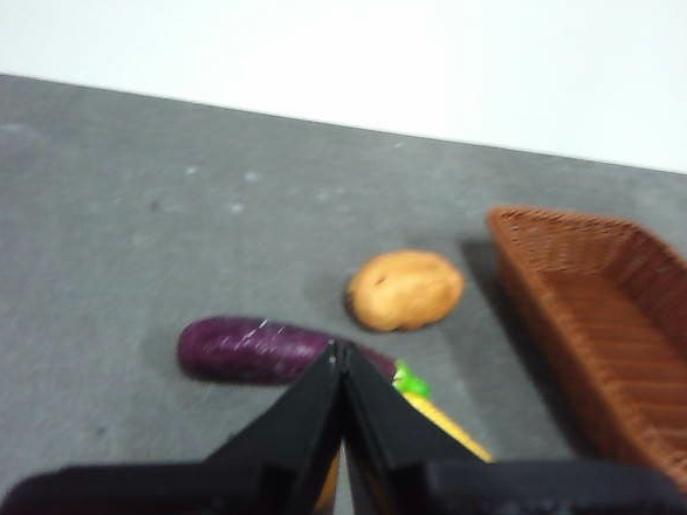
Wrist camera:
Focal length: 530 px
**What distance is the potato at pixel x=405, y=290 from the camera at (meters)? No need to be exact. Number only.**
0.41

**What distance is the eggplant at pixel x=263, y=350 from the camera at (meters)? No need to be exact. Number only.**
0.34

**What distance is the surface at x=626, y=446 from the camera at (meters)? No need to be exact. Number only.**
0.33

